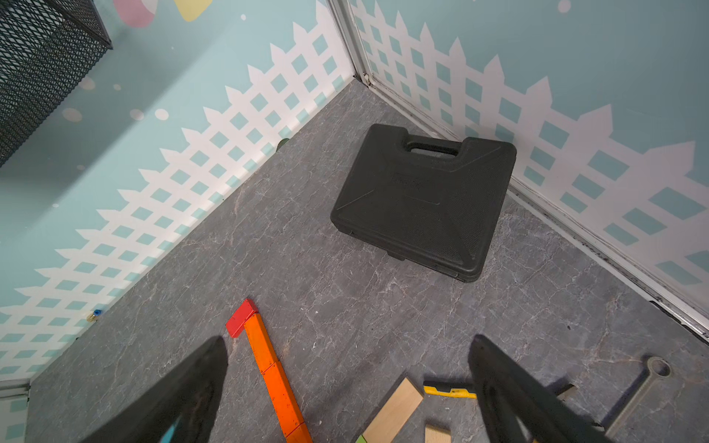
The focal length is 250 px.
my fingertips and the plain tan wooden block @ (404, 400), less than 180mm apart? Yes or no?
no
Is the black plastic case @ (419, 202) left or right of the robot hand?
right
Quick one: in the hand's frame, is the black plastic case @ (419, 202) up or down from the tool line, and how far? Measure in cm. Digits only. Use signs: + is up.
-6
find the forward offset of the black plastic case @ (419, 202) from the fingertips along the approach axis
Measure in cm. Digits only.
27
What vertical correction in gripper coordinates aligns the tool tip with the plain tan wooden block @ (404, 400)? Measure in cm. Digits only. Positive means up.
-26
